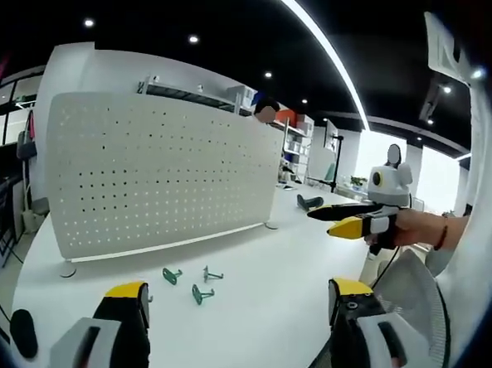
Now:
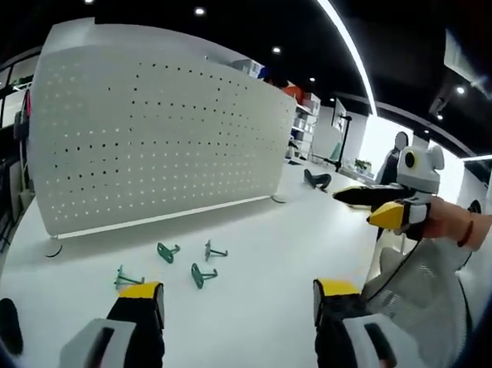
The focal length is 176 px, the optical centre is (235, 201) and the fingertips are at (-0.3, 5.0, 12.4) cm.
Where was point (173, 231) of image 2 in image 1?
[176, 258]
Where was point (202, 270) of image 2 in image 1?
[201, 290]
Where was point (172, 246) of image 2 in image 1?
[176, 271]
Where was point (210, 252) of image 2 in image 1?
[208, 275]
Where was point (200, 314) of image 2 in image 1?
[199, 326]
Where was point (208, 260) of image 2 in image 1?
[207, 282]
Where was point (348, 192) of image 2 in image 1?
[320, 211]
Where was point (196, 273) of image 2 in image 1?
[196, 293]
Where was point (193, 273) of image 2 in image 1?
[194, 293]
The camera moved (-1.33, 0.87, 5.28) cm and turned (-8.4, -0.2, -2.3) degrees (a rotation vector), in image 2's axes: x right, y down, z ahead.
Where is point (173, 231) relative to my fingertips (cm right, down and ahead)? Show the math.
Same point in image 1: (176, 258)
Lens distortion: small
With the camera's turn undone = (176, 258) rotated by (8.4, 0.2, 2.3) degrees = (177, 228)
Disparity in x = 177 − 173 = 4 px, too small to triangulate
Depth by eye ≈ 35.9 cm
Right of the camera ≈ -13.4 cm
Down from the camera ≈ 6.6 cm
From the fingertips = (right, down, depth) − fingertips = (-13.4, 6.6, 35.9) − (-0.3, 5.0, 12.4) = (-13.1, 1.6, 23.5) cm
Would the fingertips close on that exact spot? no
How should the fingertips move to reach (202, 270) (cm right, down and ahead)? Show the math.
Same point in image 1: (201, 290)
Lens distortion: too large to triangulate
Depth by eye ≈ 27.8 cm
Right of the camera ≈ -5.6 cm
Down from the camera ≈ 11.8 cm
From the fingertips = (right, down, depth) − fingertips = (-5.6, 11.8, 27.8) − (-0.3, 5.0, 12.4) = (-5.3, 6.8, 15.4) cm
Would the fingertips close on that exact spot? no
